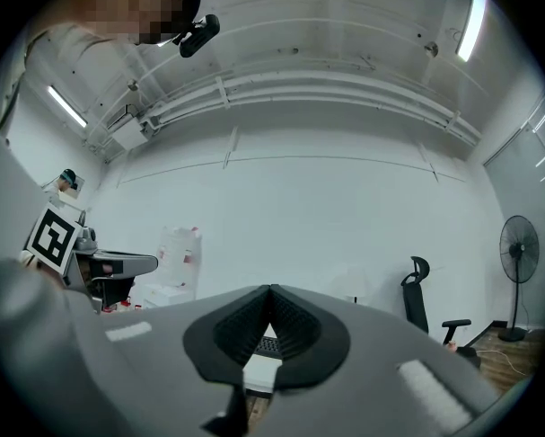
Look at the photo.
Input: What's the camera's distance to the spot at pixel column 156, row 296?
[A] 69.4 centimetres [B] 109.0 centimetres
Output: [A]
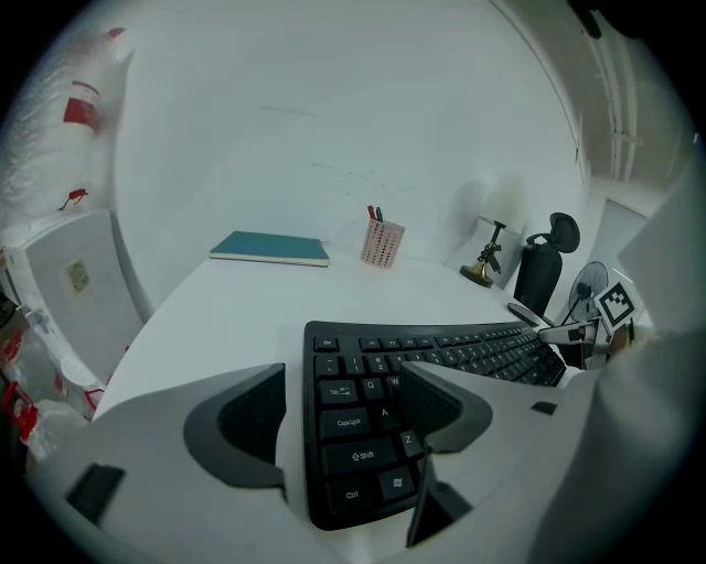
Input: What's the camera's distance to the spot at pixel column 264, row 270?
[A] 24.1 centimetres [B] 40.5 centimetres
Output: [A]
